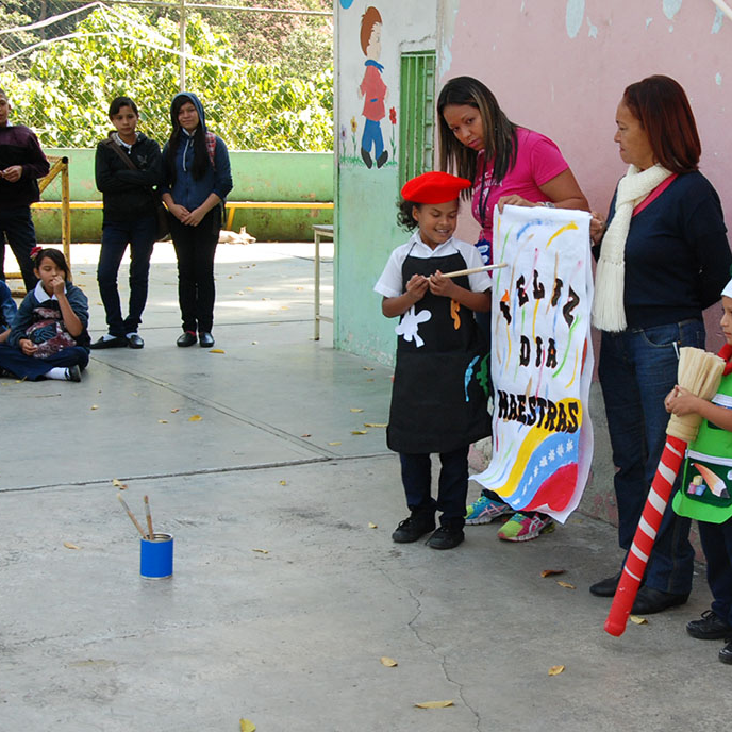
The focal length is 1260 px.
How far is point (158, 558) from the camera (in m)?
4.676
